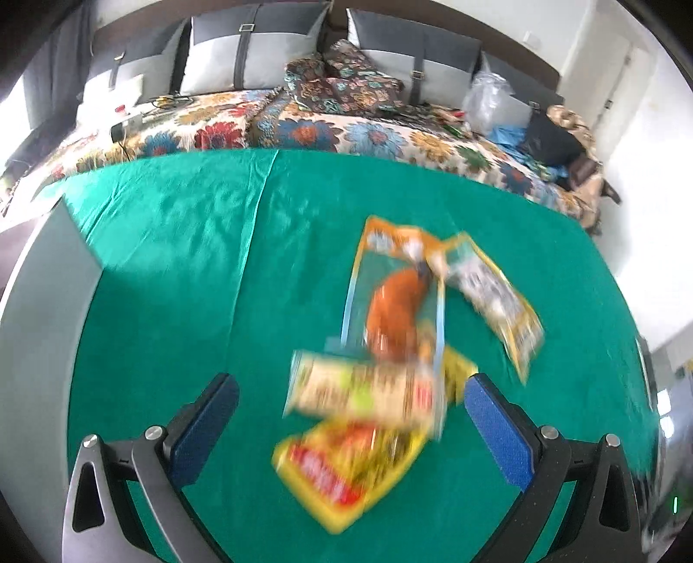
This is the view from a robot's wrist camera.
Which is closest to the camera between the yellow-edged pouch @ 498,303 and the pale packet @ 364,390?
The pale packet.
Depth reading at the orange pouch @ 396,303?
About 207 mm.
Out of the spot at 184,255 and the spot at 149,140, which one is the farther away?
The spot at 149,140.
